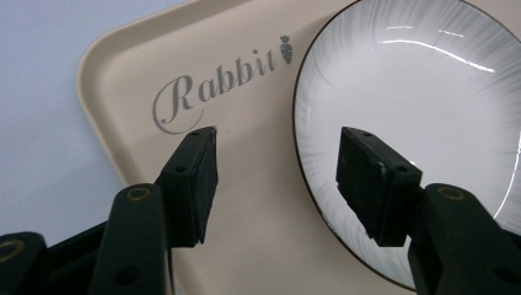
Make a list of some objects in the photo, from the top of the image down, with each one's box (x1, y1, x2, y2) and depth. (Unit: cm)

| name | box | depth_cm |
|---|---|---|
| white ceramic plate | [294, 0, 521, 286] | 19.7 |
| beige tray | [77, 0, 410, 295] | 16.8 |

